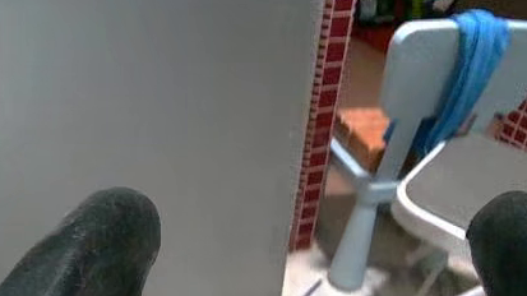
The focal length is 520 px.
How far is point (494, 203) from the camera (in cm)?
10.2
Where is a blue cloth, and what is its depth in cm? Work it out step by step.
Pixel: (472, 66)
Edges: (446, 139), (485, 10)
Apparent size = sqrt((485 - 446)^2 + (139 - 10)^2) = 135 px
Actual size: about 23.3 cm
Depth = focal length * actual size / apparent size = 520 * 23.3 / 135 = 89.7 cm
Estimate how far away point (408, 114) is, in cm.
94.2
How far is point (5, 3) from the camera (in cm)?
32.9
